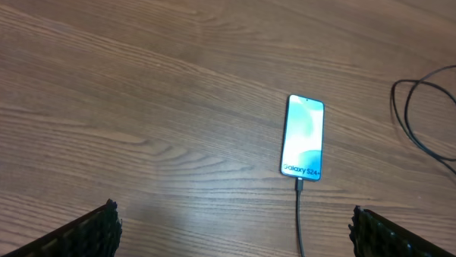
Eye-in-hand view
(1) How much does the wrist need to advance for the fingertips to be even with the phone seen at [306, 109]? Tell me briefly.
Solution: Still 374 mm.
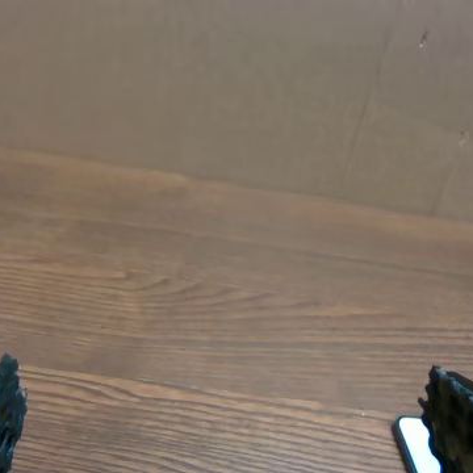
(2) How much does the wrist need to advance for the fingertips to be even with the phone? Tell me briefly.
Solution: Still 133 mm.
